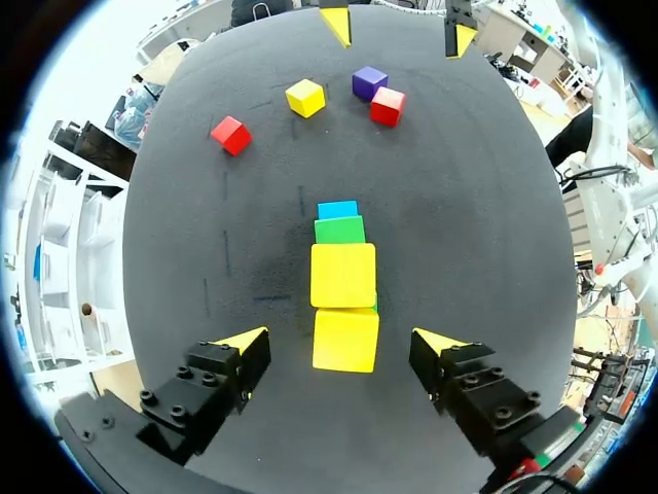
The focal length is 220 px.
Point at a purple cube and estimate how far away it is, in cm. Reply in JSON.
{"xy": [368, 79], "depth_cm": 18.2}
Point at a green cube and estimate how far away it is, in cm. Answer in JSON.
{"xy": [336, 231], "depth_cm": 13.4}
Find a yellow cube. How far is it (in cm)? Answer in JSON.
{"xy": [304, 97], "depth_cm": 18.2}
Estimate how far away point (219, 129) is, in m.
0.184
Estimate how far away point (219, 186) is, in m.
0.207
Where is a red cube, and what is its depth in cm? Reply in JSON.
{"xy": [231, 134], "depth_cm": 18.1}
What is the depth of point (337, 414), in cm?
17.3
